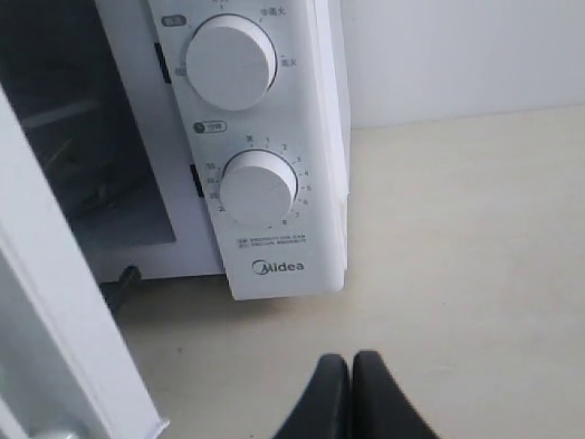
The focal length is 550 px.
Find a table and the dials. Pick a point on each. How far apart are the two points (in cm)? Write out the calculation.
Table: pixel (507, 246), depth ≈ 44.0 cm
Dials: pixel (257, 188), depth ≈ 31.9 cm
Gap across the image ≈ 18.3 cm
Depth gap = 44.0 - 31.9 = 12.1 cm
Straight-line distance = √(gap across the image² + depth gap²) = √(18.3² + 12.1²) = 21.9 cm
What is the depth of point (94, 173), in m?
0.484
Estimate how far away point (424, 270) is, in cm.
42.6
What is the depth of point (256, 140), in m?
0.314
